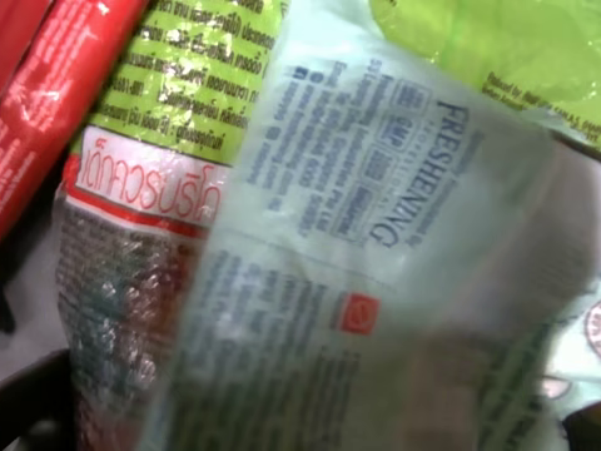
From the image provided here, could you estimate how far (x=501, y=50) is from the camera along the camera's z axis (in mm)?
83

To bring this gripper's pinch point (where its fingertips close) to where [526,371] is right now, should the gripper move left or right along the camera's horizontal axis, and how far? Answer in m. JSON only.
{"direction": "right", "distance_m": 0.048}

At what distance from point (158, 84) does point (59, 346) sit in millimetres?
70

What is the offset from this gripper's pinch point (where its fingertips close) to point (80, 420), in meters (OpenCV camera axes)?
(-0.037, 0.004, -0.019)

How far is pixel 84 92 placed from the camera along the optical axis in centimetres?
6.6

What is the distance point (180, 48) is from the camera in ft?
0.217

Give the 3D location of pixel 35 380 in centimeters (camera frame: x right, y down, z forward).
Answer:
(-5.1, 3.0, 7.5)

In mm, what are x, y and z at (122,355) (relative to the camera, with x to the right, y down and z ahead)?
(-32, 23, 70)

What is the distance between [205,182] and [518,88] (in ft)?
0.212

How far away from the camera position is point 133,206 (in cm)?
6.9

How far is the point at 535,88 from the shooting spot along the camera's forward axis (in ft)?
0.272

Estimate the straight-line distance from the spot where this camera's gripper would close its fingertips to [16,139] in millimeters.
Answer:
71

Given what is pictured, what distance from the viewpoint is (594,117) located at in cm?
8.2

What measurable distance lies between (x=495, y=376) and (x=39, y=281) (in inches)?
3.95

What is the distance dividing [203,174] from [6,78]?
3.6cm

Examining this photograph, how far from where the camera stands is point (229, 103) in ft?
0.225

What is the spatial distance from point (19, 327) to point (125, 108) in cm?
6.4

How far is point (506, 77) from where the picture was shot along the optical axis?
8.3 centimetres

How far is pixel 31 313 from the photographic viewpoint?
0.094 meters

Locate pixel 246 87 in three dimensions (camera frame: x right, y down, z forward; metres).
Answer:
(-0.009, -0.024, 0.069)
